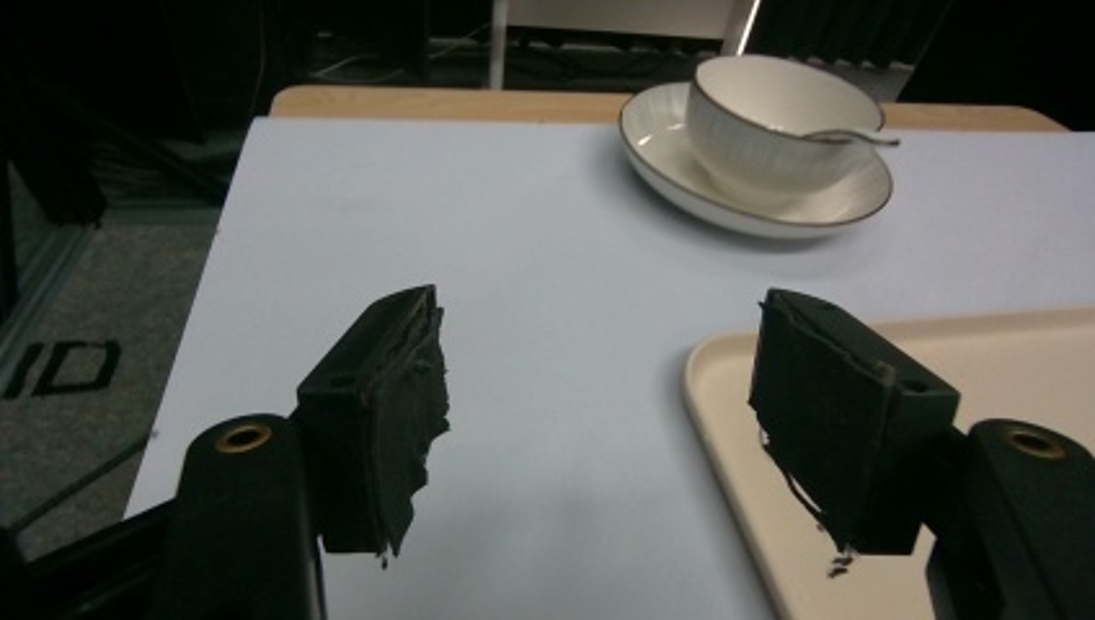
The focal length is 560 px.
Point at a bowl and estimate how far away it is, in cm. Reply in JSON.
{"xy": [770, 102], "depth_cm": 38.0}
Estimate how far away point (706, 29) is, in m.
1.839
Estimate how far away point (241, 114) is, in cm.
132.3
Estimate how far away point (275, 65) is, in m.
1.303
